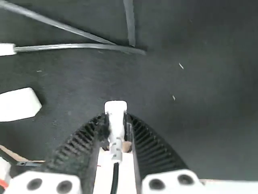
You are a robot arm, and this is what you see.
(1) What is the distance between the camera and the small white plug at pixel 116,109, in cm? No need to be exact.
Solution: 13 centimeters
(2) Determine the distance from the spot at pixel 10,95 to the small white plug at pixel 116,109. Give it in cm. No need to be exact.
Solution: 14 centimeters
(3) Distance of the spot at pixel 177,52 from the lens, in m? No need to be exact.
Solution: 0.17 meters
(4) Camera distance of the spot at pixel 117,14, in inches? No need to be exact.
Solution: 6 inches
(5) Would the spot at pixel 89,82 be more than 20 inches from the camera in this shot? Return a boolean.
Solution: false
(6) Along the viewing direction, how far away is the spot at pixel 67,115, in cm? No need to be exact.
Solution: 22 centimeters
